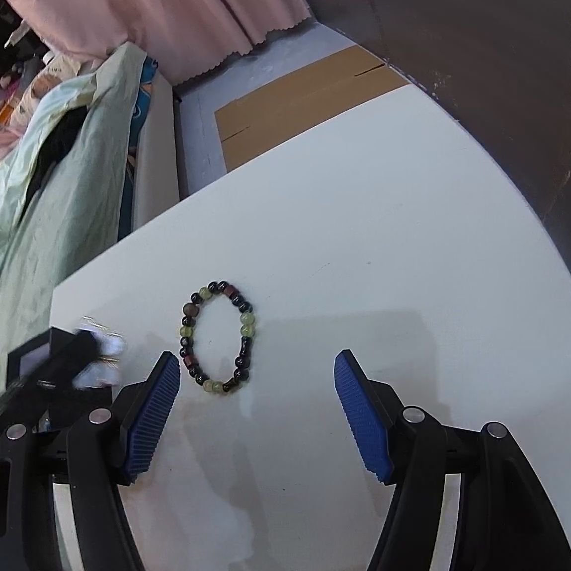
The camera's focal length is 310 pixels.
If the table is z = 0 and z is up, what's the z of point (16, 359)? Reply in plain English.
Its height is 5.6 cm.
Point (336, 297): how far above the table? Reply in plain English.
It's 0.0 cm up.
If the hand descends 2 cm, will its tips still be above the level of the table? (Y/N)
Y
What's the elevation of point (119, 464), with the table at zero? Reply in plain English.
Its height is 10.8 cm.
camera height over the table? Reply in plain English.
It's 15.8 cm up.
